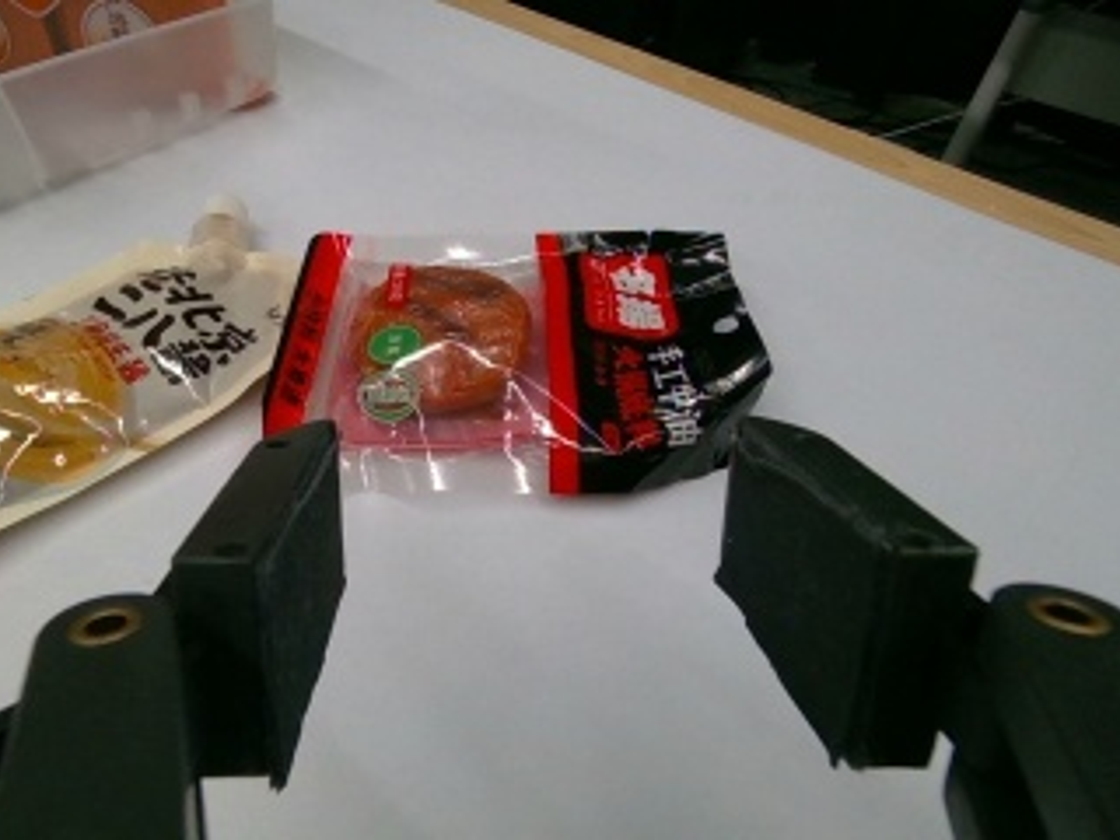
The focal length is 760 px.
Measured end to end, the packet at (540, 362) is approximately 14.9 cm.
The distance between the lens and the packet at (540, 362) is 23.6 cm.
